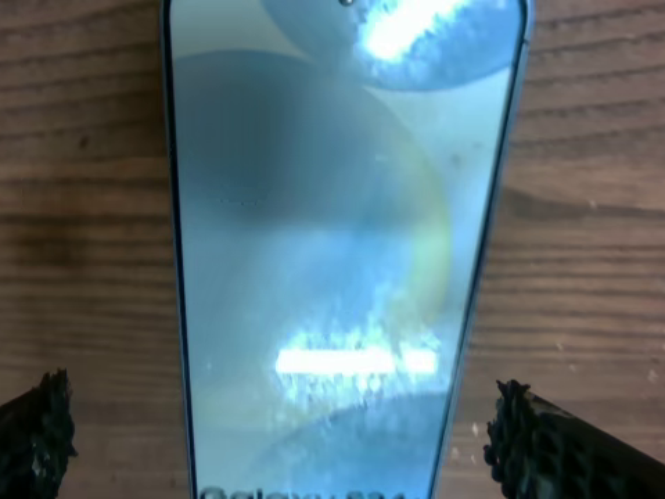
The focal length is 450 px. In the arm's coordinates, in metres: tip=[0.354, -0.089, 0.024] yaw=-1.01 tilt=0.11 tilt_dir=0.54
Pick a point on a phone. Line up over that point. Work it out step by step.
Phone: at (344, 97)
Where the gripper would land: (284, 345)
Offset right in the picture ≈ 0.012 m
Offset up in the picture ≈ 0.062 m
Picture right, in the arm's axes = (cos(yaw), sin(yaw)) = (cos(-1.01), sin(-1.01)) = (0.532, -0.847)
Picture up, in the arm's axes = (-sin(yaw), cos(yaw)) = (0.847, 0.532)
Move = offset right × picture right + offset up × picture up = 0.012 × (0.532, -0.847) + 0.062 × (0.847, 0.532) = (0.059, 0.023) m
Target = tip + move = (0.354, -0.089) + (0.059, 0.023) = (0.413, -0.066) m
Distance to move = √(0.059² + 0.023²) = 0.063 m
Already lined up (within 0.02 m)? 0.063 ≥ 0.02, so no
